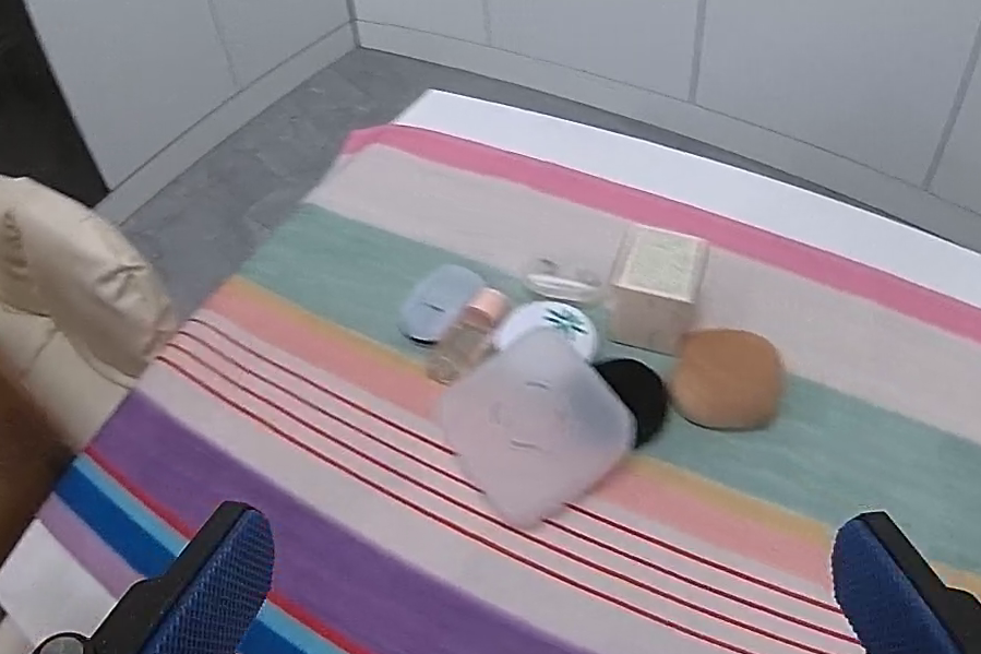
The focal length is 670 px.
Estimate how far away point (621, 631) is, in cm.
28.8
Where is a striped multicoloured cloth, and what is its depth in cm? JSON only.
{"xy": [435, 614], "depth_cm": 29.4}
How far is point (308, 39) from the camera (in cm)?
143.3
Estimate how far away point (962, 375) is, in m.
0.368
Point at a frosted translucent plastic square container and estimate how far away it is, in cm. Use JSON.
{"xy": [534, 421], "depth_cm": 32.3}
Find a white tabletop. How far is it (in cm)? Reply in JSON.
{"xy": [926, 276], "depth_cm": 42.0}
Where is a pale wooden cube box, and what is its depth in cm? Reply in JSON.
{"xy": [657, 285], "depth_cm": 35.4}
